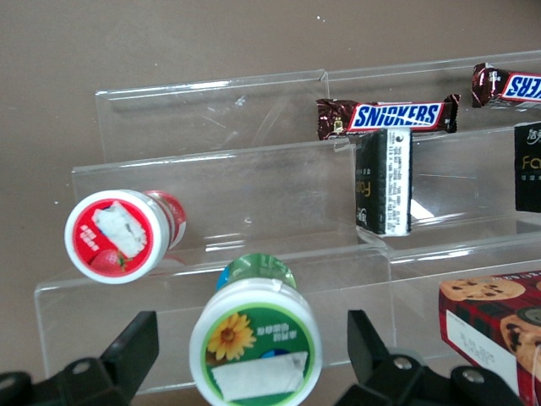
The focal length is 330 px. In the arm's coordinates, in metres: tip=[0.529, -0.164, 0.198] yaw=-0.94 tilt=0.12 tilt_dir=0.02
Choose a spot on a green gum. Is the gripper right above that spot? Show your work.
Green gum: at (254, 351)
Spot straight below the gripper: (254, 315)
Gap right in the picture ≈ 0.000 m
Gap up in the picture ≈ -0.004 m
Picture right, in the arm's axes = (cos(yaw), sin(yaw)) = (cos(-0.94), sin(-0.94)) = (0.590, -0.808)
Picture up, in the arm's axes = (-sin(yaw), cos(yaw)) = (0.808, 0.590)
Move = gap right * picture right + gap up * picture up = 0.000 * (0.590, -0.808) + (-0.004) * (0.808, 0.590) = (-0.003, -0.002) m
Target = tip + move = (0.529, -0.164) + (-0.003, -0.002) = (0.526, -0.166) m
Distance to move = sqrt((-0.003)^2 + (-0.002)^2) = 0.004 m
Lined up (within 0.02 m)? 0.004 < 0.02, so yes
